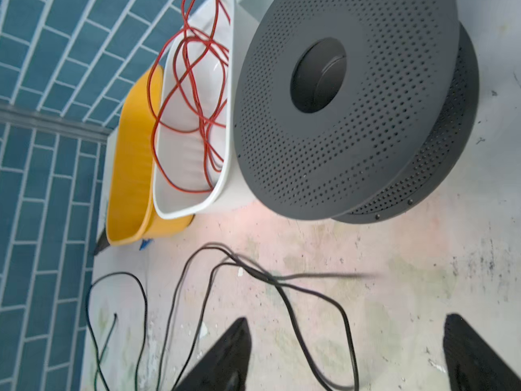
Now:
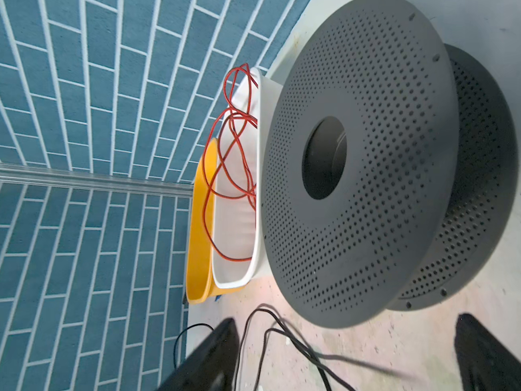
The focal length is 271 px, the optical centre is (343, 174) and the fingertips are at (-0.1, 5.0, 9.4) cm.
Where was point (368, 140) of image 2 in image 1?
[372, 55]
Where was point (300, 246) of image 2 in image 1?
[287, 156]
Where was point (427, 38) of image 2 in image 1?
out of view
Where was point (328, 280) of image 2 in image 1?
[321, 179]
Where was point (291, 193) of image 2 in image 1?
[276, 111]
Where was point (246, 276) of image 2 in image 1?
[207, 200]
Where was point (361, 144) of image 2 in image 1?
[364, 60]
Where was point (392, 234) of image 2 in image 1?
[393, 130]
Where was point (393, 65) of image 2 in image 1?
out of view
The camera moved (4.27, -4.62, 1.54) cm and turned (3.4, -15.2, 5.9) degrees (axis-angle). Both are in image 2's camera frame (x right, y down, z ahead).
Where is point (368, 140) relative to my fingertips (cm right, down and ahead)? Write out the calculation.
In image 1: (372, 55)
Lens distortion: small, but non-square pixels can throw off triangulation
Depth ≈ 15.1 cm
Right of the camera = (x − centre x) × depth ÷ focal length = (368 − 343) × 15.1 ÷ 271 = 1.4 cm
Down from the camera = (y − centre y) × depth ÷ focal length = (140 − 174) × 15.1 ÷ 271 = -1.9 cm
Offset = (right, down, depth) − fingertips = (1.4, -1.9, 15.1) − (-0.1, 5.0, 9.4) = (1.5, -6.9, 5.7) cm
Between the fingers? no
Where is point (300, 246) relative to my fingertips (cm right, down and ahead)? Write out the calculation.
In image 1: (287, 156)
Lens distortion: small, but non-square pixels can throw off triangulation
Depth ≈ 19.3 cm
Right of the camera ≈ -3.1 cm
Down from the camera ≈ 4.8 cm
Offset = (right, down, depth) − fingertips = (-3.1, 4.8, 19.3) − (-0.1, 5.0, 9.4) = (-3.0, -0.2, 9.9) cm
Between the fingers? no
